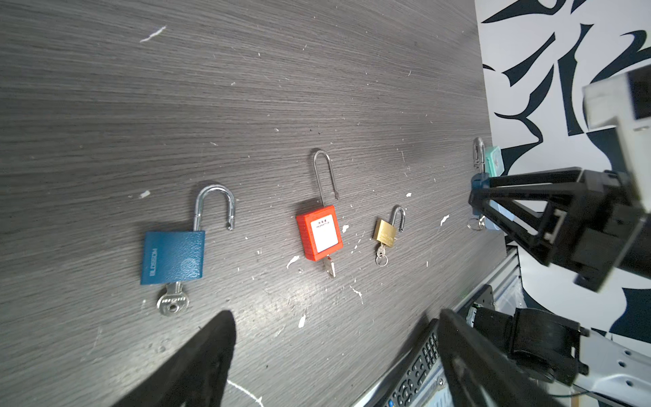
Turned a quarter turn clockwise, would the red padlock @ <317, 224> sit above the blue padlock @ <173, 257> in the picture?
no
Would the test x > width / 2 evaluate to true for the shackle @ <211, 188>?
no
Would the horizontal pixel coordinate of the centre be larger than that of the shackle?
yes
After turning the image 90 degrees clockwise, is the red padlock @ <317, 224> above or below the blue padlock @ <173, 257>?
below
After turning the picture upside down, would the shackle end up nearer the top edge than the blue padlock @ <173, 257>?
no
